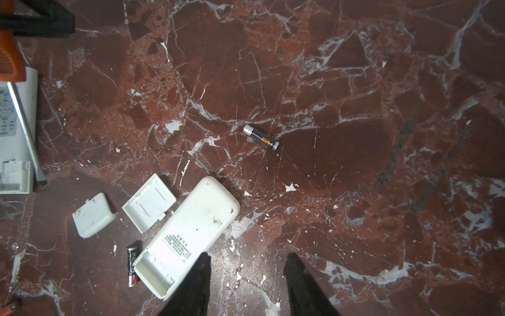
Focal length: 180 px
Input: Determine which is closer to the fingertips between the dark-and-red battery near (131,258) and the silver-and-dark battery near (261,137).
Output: The silver-and-dark battery.
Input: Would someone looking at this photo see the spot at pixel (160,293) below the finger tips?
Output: Yes.
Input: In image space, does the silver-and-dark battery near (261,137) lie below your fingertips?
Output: No.
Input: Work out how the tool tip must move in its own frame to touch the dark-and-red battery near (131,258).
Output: Left 13.4 cm, down 10.6 cm and forward 7.9 cm.
